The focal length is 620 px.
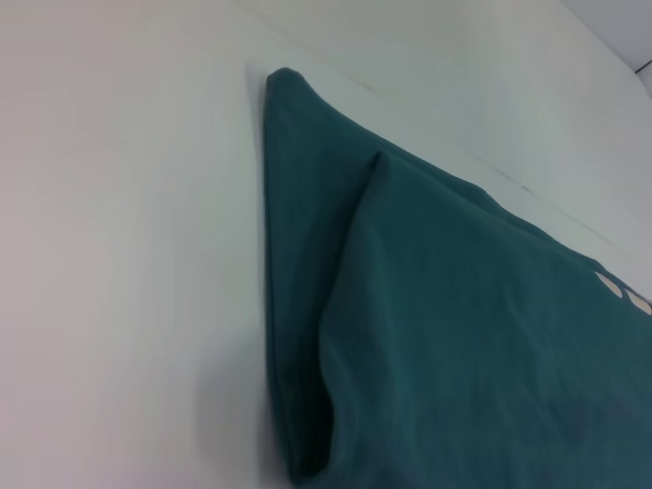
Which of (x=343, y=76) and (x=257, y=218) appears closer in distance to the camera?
(x=257, y=218)

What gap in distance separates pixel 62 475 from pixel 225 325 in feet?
0.27

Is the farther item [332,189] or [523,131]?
[523,131]

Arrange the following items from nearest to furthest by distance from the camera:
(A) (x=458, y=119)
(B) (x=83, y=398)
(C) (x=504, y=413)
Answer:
(B) (x=83, y=398) < (C) (x=504, y=413) < (A) (x=458, y=119)

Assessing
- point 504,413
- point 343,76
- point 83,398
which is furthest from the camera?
point 343,76

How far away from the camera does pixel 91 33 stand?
0.914 feet

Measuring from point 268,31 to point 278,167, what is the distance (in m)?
0.12

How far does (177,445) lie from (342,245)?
13.0 cm

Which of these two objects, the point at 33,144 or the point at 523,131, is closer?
the point at 33,144

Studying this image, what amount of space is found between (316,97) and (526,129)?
1.032 ft

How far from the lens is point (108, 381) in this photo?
0.20 metres

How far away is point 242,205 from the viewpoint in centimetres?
28.5

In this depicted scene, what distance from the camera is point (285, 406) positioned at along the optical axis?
0.773ft

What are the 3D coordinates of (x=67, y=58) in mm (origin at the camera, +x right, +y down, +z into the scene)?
(-105, -80, 261)

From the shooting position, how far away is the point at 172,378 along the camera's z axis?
8.51 inches

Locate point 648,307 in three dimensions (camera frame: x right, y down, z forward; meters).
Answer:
(0.293, 0.052, 0.560)

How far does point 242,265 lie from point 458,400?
12.4 centimetres

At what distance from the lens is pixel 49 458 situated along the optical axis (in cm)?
17.8

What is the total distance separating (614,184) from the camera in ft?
2.29

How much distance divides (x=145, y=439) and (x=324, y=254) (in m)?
0.12

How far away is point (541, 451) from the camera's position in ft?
1.06

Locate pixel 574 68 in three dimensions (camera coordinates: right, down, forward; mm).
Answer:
(346, -246, 854)

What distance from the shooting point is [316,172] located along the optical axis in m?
0.32
